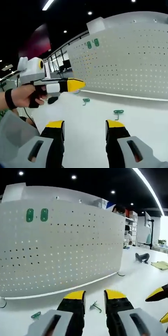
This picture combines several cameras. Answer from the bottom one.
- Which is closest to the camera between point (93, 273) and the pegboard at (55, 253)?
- The pegboard at (55, 253).
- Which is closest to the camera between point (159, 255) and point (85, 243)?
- Point (85, 243).
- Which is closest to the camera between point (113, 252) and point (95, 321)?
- Point (95, 321).
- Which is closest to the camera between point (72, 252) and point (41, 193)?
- Point (72, 252).
